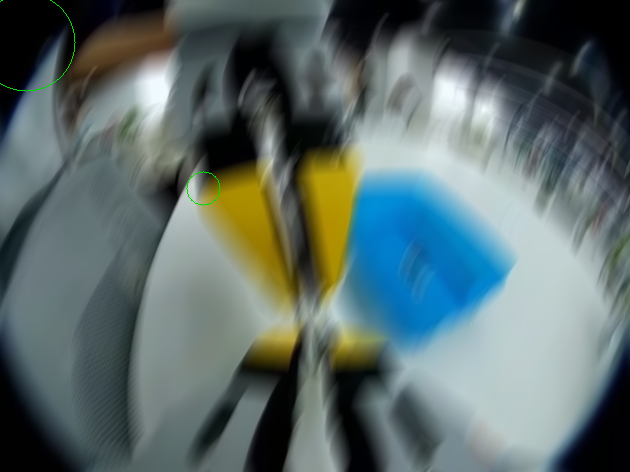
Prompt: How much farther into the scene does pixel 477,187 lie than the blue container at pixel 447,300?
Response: 23.8 cm

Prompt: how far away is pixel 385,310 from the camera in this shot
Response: 16.3 cm

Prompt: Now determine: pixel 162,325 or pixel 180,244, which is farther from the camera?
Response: pixel 180,244

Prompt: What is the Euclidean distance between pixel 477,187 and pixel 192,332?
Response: 61.8 cm

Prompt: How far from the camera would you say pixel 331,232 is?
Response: 6.8 cm

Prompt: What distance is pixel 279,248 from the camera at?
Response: 6.3 cm

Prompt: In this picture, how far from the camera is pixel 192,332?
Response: 13.6 cm

